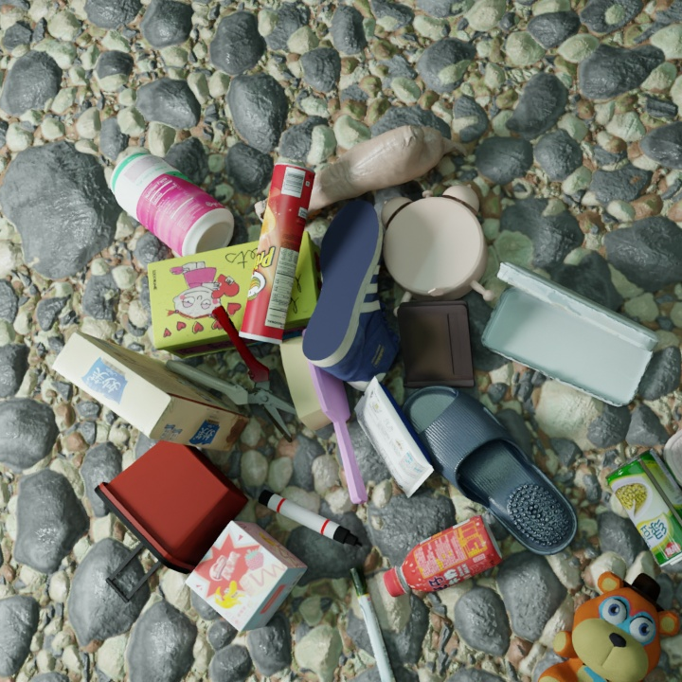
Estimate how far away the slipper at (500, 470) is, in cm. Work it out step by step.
Edges: (416, 390), (560, 551)
Actual size across the view ≈ 25.7 cm
Size in pixels = sqrt((560 - 416)^2 + (551 - 390)^2) = 216 px
Focal length ≈ 870 px
Distance from the camera = focal length * actual size / size in pixels = 870 * 25.7 / 216 = 103.5 cm
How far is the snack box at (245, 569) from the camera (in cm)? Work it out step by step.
Edges: (276, 540), (218, 613)
Actual size across the view ≈ 11.3 cm
Size in pixels = sqrt((276 - 218)^2 + (613 - 540)^2) = 93 px
Distance from the camera = focal length * actual size / size in pixels = 870 * 11.3 / 93 = 105.7 cm
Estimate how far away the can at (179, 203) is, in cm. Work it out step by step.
Edges: (117, 164), (225, 247)
Actual size across the view ≈ 18.4 cm
Size in pixels = sqrt((225 - 117)^2 + (247 - 164)^2) = 136 px
Distance from the camera = focal length * actual size / size in pixels = 870 * 18.4 / 136 = 117.7 cm
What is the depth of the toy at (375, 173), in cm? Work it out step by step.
Edges: (309, 201), (465, 149)
Actual size across the view ≈ 21.6 cm
Size in pixels = sqrt((465 - 309)^2 + (201 - 149)^2) = 164 px
Distance from the camera = focal length * actual size / size in pixels = 870 * 21.6 / 164 = 114.6 cm
